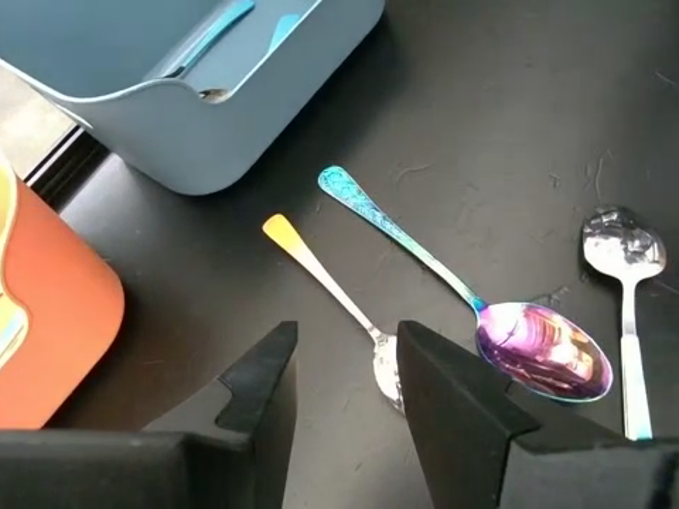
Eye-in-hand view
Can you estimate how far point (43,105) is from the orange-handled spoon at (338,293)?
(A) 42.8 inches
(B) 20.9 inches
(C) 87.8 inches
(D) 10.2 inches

C

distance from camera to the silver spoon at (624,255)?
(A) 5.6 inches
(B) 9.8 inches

B

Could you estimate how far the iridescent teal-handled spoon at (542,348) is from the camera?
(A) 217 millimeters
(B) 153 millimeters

A

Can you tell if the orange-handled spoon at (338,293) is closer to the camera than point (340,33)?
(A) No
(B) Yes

B

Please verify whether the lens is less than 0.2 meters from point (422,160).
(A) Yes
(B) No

B

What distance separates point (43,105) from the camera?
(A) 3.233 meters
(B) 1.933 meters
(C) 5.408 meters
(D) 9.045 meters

B

